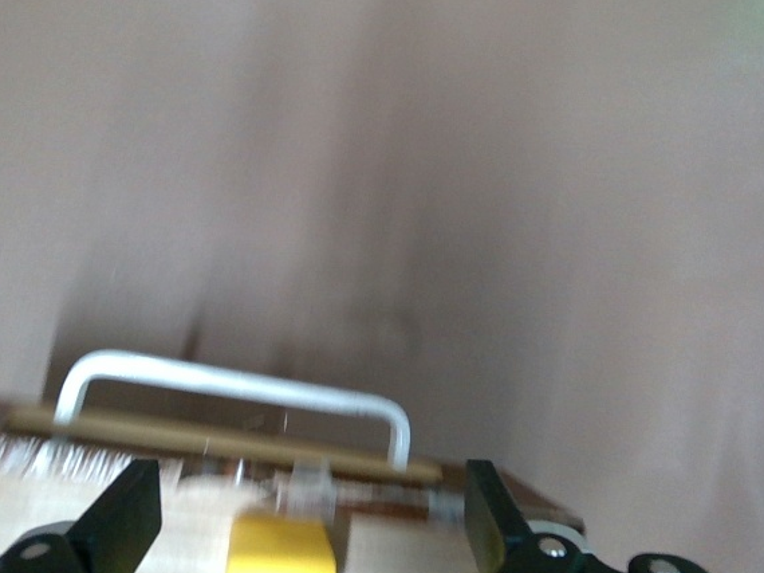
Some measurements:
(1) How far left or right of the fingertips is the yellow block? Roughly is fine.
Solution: Lining my fingers up with the yellow block takes a sideways move of 22 millimeters left.
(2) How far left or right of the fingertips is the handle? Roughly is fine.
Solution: Lining my fingers up with the handle takes a sideways move of 140 millimeters left.
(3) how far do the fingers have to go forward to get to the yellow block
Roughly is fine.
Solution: The remaining forward travel before the fingers are even with the yellow block is 73 millimeters.
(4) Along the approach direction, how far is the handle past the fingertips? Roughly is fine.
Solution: To be level with the handle, the gripper must still advance 114 millimeters.
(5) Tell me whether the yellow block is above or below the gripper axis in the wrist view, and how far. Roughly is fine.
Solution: In the eye-in-hand camera, the up/down gap between the gripper's aim and the yellow block is 75 millimeters down.
